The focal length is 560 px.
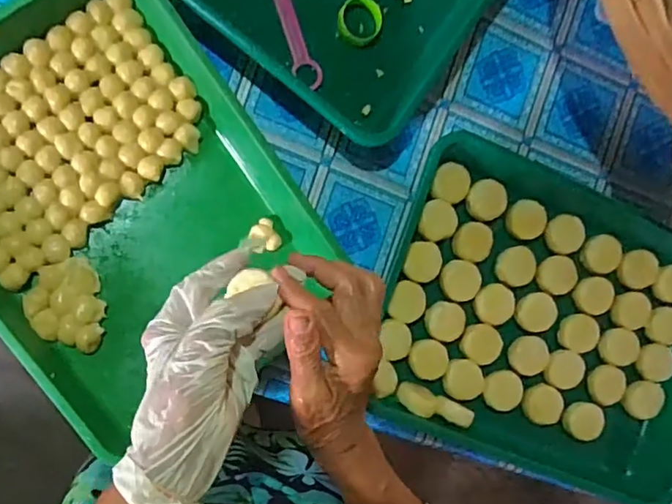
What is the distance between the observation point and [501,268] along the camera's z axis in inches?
23.13

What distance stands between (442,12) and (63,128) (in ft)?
1.244

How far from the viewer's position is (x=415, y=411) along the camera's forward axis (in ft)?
1.727

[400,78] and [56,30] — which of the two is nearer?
[56,30]

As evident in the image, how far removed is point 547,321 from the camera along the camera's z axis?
0.588 m

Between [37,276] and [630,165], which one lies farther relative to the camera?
[630,165]

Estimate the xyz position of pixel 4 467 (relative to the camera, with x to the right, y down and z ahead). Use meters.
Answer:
(-0.744, 0.481, 1.146)

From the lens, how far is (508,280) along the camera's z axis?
58.5 cm

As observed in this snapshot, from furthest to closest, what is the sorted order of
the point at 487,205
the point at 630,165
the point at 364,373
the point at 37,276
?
the point at 630,165
the point at 487,205
the point at 37,276
the point at 364,373

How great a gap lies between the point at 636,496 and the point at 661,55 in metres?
0.406

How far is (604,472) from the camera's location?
586 mm

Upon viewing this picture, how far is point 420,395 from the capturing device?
53.1 cm

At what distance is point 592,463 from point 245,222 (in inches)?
16.80

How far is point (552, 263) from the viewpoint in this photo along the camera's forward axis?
59.0 cm

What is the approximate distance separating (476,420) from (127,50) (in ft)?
1.537

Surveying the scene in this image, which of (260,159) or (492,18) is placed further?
(492,18)

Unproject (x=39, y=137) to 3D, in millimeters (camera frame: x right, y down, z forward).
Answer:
(-257, -99, 478)

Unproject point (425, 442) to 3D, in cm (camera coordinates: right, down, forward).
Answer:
(8.8, 19.2, 55.9)

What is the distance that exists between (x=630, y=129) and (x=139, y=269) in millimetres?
535

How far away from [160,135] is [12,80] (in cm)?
13.0

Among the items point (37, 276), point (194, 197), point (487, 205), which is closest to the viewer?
point (37, 276)

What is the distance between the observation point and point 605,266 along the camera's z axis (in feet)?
2.007

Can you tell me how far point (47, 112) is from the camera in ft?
1.580
